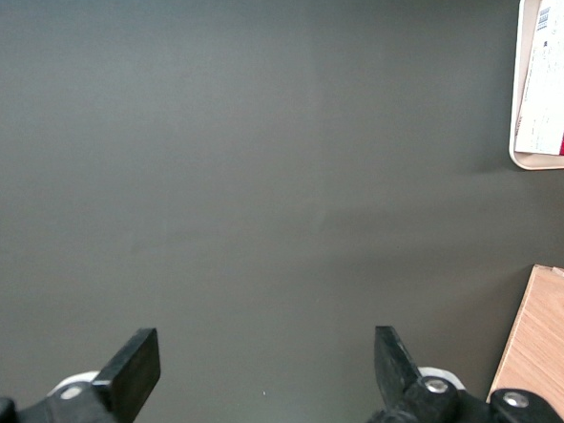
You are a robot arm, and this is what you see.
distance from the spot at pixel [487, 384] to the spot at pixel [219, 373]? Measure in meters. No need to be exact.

0.46 meters

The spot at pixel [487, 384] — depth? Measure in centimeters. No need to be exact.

63 centimeters

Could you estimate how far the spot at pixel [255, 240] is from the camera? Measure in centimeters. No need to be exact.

58 centimeters

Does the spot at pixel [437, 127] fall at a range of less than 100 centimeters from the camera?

yes

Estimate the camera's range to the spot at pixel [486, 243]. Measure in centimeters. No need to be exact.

57 centimeters

